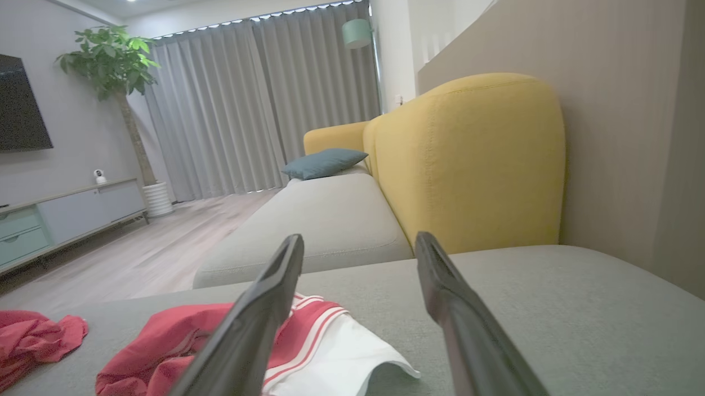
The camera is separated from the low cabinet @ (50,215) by 190 centimetres.
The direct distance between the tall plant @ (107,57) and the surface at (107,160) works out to 101 centimetres.
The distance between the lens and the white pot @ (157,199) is 310 centimetres.
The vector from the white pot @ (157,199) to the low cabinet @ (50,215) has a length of 120 centimetres.
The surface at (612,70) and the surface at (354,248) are 58 centimetres apart.
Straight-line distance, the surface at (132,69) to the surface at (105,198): 138 centimetres.
